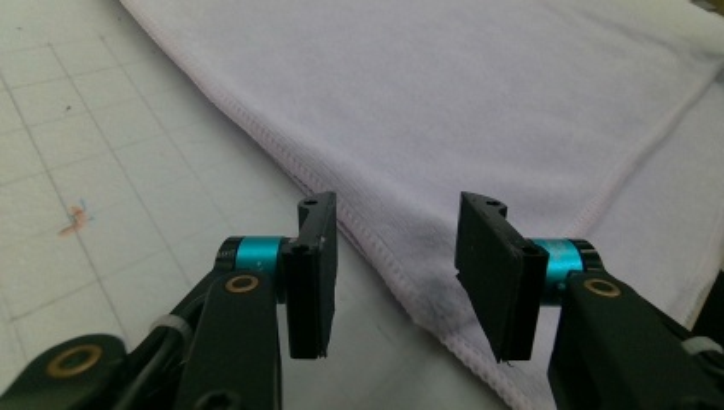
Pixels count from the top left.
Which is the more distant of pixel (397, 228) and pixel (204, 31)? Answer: pixel (204, 31)
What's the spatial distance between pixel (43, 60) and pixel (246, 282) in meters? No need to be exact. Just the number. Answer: 0.16
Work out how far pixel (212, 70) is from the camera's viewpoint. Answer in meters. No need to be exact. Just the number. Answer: 0.17
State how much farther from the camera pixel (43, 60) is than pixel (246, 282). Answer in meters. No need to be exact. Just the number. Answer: 0.09
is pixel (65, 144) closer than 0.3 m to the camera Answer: Yep.
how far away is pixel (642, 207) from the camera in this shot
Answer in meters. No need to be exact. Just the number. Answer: 0.17
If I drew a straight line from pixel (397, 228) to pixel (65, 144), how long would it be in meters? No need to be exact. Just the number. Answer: 0.12
